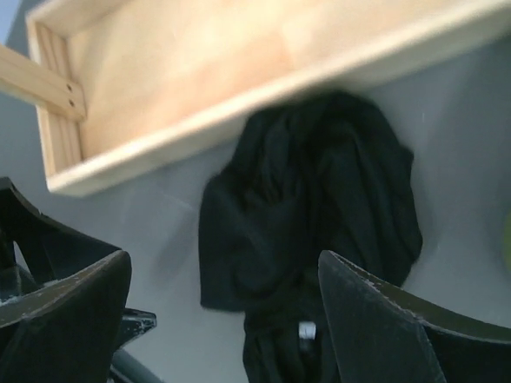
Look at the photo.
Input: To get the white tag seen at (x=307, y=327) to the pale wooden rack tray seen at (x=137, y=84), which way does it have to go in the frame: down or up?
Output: Up.
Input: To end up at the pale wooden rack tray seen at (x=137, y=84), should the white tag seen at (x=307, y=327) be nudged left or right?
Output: Left.
